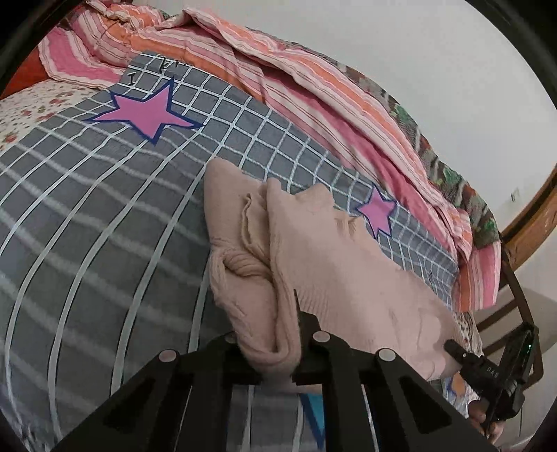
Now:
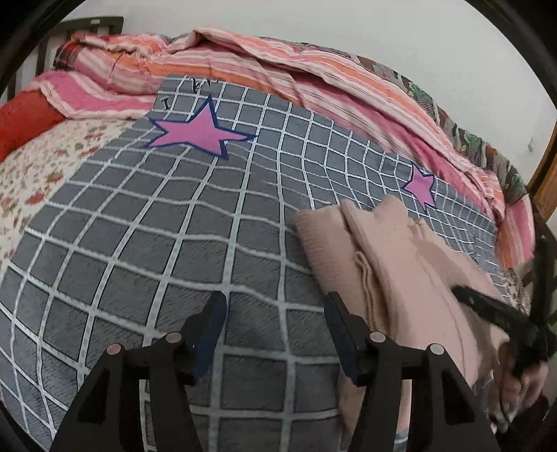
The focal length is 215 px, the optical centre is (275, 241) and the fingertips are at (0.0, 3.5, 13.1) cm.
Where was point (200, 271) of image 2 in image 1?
[71, 253]
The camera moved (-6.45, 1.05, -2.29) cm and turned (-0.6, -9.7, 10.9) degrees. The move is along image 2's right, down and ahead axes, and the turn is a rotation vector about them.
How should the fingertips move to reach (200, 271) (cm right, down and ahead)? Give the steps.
Same point in image 1: (71, 253)
Lens distortion: too large to triangulate
Depth ~ 13.8 cm
Right of the camera ~ -5.1 cm
Down from the camera ~ 2.0 cm
From the fingertips = (right, down, depth) - fingertips = (-5.1, 2.0, 13.8) - (0.0, 3.5, 13.1) = (-5.1, -1.5, 0.7) cm
If I closed now, would that point be between the fingertips? no
